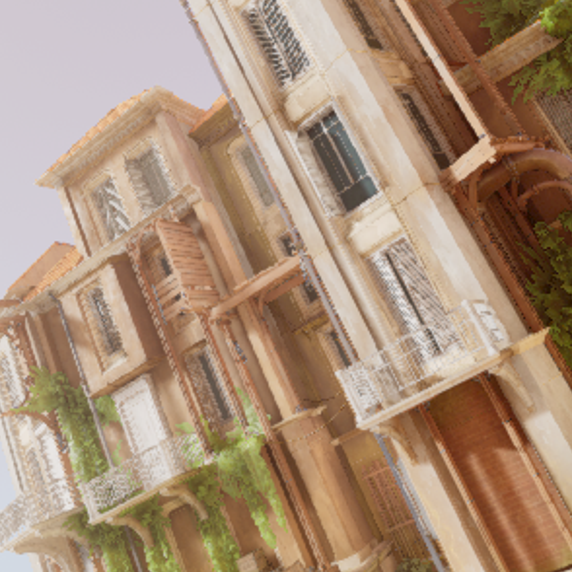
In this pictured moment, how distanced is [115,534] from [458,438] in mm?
13646

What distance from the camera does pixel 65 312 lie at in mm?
23501

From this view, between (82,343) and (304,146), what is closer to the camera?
(304,146)

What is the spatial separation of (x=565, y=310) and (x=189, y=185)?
12.6m

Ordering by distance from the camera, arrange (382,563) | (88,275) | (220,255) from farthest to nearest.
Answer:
(88,275) → (220,255) → (382,563)

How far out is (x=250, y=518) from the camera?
20.1 meters

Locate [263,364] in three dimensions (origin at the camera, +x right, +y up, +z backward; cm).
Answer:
(-64, -236, -1977)

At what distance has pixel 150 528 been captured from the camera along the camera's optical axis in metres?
21.4

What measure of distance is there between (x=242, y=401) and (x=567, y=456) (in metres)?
11.0

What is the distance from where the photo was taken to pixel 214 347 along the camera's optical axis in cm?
2066

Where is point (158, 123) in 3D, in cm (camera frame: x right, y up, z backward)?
(-449, 587, -2217)

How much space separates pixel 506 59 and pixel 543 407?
28.2 ft

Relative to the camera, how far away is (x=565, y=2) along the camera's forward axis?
547 inches

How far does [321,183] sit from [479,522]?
8135 millimetres

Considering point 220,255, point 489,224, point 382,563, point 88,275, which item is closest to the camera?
point 489,224

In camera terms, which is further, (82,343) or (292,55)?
(82,343)

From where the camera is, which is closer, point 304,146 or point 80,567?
point 304,146

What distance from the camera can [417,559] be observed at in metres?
18.7

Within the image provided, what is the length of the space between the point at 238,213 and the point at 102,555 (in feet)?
40.9

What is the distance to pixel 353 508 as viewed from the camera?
63.6 ft

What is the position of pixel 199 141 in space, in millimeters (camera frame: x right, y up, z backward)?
(-3218, 5563, -23451)

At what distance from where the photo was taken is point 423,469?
523 inches

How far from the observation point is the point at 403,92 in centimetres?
1580
